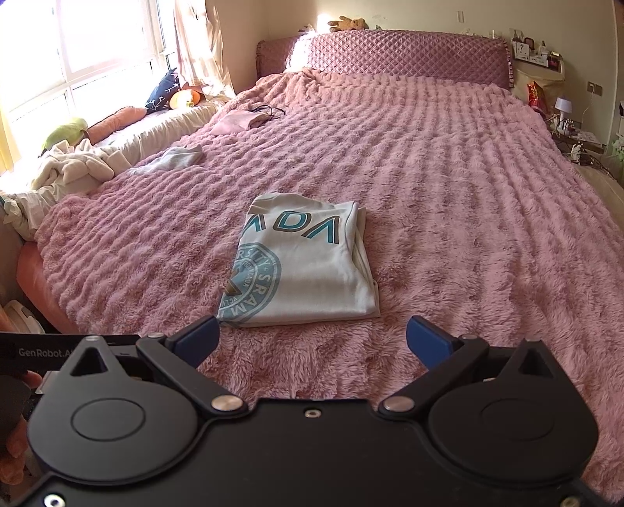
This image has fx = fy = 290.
Looking through the camera, the spot at column 542, row 215 is about 513 millimetres away.
The spot at column 360, row 112 appears at a camera distance of 1352 millimetres.
Ranking the spot at column 522, row 75 and the spot at column 513, row 301 by depth, the farther comes out as the spot at column 522, row 75.
Checking the spot at column 472, row 303 against the spot at column 511, row 51, the one with less depth is the spot at column 472, row 303.
The actual distance between the spot at column 522, row 75 and the spot at column 513, row 301 is close to 1979 millimetres.
